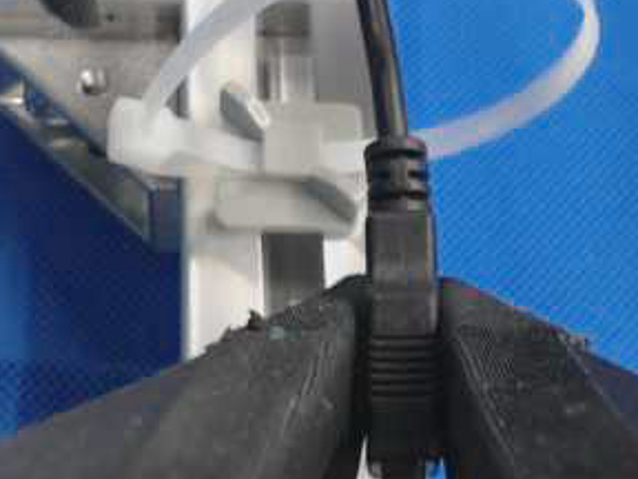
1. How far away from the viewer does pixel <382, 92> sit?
around 17.3 cm
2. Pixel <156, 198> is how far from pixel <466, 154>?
around 5.9 cm
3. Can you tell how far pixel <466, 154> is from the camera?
around 23.4 cm
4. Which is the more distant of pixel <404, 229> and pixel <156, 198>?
pixel <156, 198>
